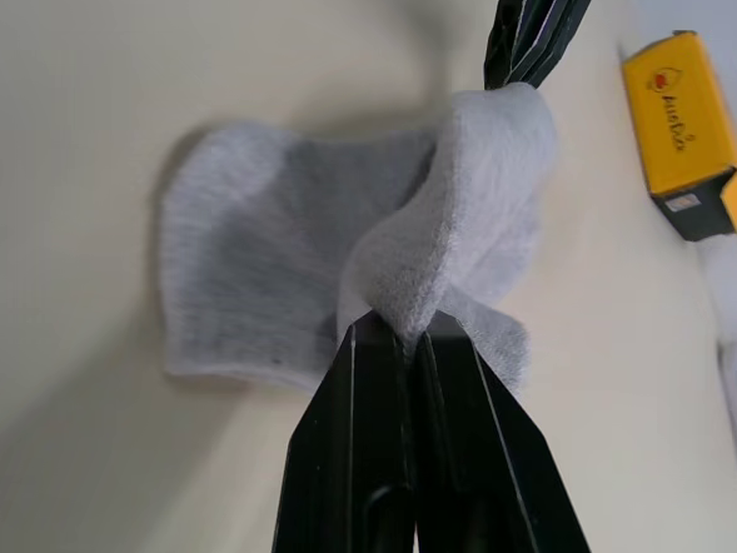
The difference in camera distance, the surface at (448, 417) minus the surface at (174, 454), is -4.1 cm.
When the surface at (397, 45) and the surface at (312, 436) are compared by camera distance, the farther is the surface at (397, 45).
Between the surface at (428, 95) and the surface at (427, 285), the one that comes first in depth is the surface at (427, 285).
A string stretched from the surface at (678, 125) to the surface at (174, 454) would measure 55.8 cm.
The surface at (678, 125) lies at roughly 48.8 cm from the camera.
